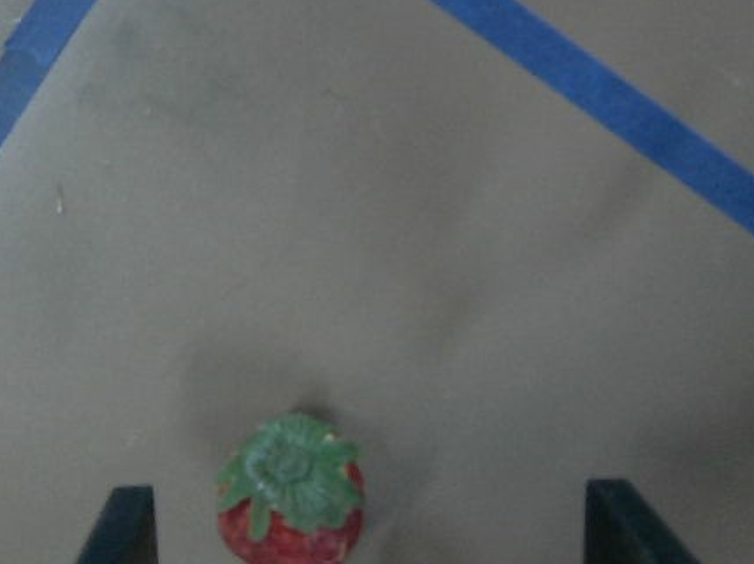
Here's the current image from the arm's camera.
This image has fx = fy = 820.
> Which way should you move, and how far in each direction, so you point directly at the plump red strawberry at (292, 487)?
left by 15 mm, up by 4 mm
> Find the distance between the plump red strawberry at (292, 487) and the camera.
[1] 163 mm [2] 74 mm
[1]
